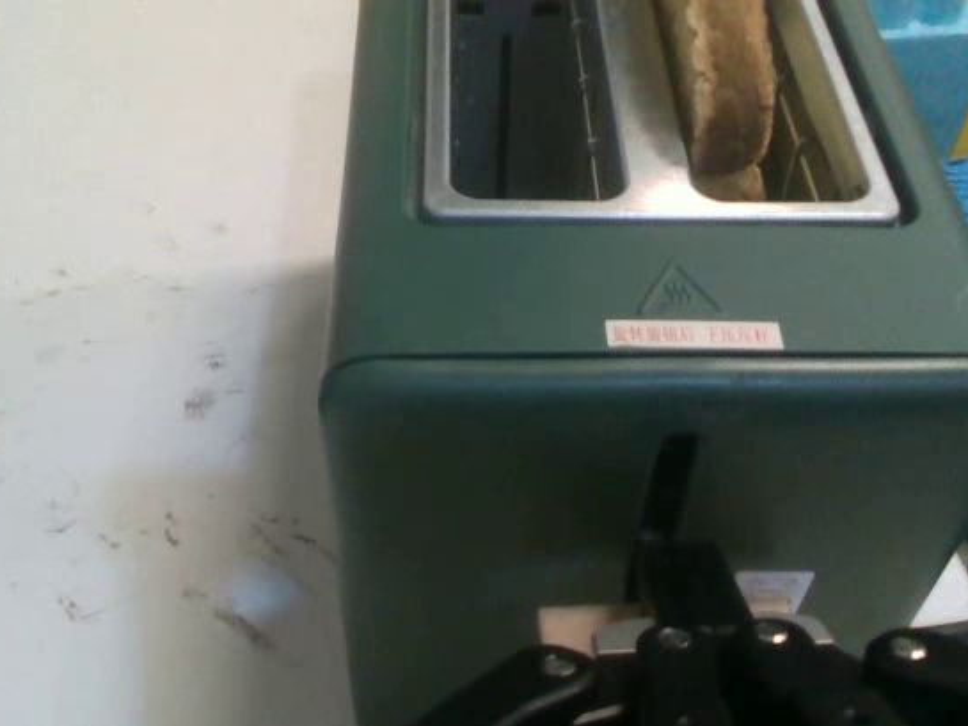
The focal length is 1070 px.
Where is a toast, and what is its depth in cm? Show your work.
Location: (722, 89)
Endpoints: (675, 90), (775, 75)
Span in the image = sqrt((775 - 675)^2 + (90 - 75)^2) = 101 px
Actual span ≈ 2.0 cm
Distance from the camera = focal length * actual span / span in the image = 1070 * 2.0 / 101 = 21.2 cm
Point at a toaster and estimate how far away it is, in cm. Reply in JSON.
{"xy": [505, 462], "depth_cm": 19.1}
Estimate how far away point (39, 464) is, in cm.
36.0
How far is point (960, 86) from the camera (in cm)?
103.3
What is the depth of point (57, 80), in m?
0.503
